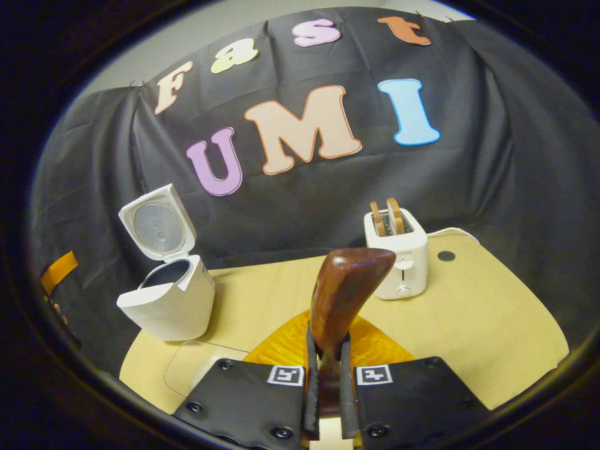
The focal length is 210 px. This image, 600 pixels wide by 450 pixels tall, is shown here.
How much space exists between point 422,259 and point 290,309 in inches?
13.58

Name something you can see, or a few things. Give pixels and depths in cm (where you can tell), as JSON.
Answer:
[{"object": "cooker", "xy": [170, 305], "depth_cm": 34.6}, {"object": "dark brown wooden spoon", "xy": [345, 291], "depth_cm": 7.6}, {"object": "white toaster", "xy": [402, 259], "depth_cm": 34.6}, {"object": "table", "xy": [491, 324]}]

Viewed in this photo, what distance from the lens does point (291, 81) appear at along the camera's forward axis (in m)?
0.55

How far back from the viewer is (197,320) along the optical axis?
400 mm

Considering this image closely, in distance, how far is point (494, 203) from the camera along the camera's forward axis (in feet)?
1.68

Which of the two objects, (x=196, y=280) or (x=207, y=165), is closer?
(x=196, y=280)

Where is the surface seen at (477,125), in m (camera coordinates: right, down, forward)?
(0.636, -0.440, 0.431)

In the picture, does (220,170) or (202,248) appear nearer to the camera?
(220,170)

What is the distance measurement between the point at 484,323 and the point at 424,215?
50.1 cm

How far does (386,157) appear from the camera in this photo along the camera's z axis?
601mm

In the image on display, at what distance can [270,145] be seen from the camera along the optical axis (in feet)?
2.19

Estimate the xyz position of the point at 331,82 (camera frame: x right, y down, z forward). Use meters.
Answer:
(0.084, -0.575, 0.531)

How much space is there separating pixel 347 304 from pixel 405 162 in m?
0.67

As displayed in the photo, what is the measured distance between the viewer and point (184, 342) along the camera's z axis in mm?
399

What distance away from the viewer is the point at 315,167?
2.211ft

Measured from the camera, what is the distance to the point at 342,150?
2.061 ft

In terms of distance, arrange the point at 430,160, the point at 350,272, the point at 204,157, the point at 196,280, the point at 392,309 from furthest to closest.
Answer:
the point at 204,157, the point at 430,160, the point at 196,280, the point at 392,309, the point at 350,272

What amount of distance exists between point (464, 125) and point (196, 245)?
1.33 metres
